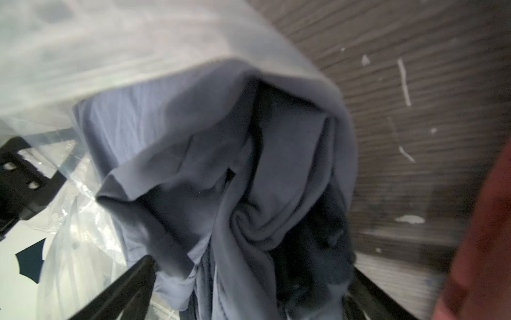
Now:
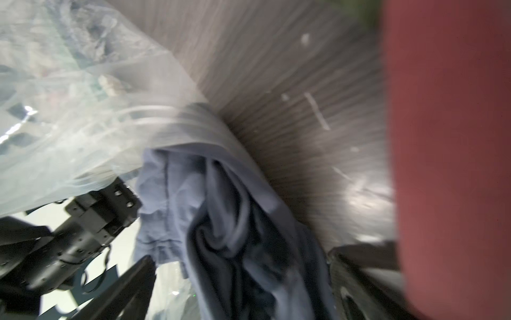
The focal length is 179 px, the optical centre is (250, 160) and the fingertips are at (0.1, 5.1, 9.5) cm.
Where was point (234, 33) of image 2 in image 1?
out of view
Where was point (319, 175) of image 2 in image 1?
[376, 154]
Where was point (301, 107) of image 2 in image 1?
[385, 75]
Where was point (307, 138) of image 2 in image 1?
[378, 113]
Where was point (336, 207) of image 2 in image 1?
[382, 188]
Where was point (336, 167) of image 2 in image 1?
[402, 147]
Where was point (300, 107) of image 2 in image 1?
[383, 75]
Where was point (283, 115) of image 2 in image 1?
[353, 82]
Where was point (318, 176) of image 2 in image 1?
[374, 156]
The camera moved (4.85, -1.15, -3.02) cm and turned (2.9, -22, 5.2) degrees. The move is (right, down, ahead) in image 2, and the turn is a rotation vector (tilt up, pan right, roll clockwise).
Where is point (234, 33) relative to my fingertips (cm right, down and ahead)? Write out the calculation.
In image 1: out of view, so can't triangulate
Depth by eye ≈ 8.4 cm
Right of the camera ≈ -0.7 cm
Down from the camera ≈ -5.6 cm
Offset = (right, down, depth) − fingertips = (-0.7, -5.6, 8.4) − (0.1, 5.1, 9.5) = (-0.8, -10.7, -1.1) cm
Between the fingers? no
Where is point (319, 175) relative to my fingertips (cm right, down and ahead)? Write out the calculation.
In image 1: (376, 154)
Lens distortion: small
Without the rotation = (376, 154) rotated by (-2.9, 22, -5.2) degrees = (525, 141)
Shift in x = 525 − 319 = 206 px
Pixels from centre = 525 − 250 = 275 px
Depth = (focal length × move right − pixels from centre × move ahead) / shift = (179 × 4.85 − 275 × (-3.02)) / 206 = (868.15 − (-830.5)) / 206 = 1698.65 / 206 = 8.2 cm
Right of the camera = (x − centre x) × depth / focal length = (319 − 250) × 8.2 / 179 = 3.2 cm
Down from the camera = (y − centre y) × depth / focal length = (175 − 160) × 8.2 / 179 = 0.7 cm
Offset = (right, down, depth) − fingertips = (3.2, 0.7, 8.2) − (0.1, 5.1, 9.5) = (3.1, -4.4, -1.3) cm
Between the fingers? no
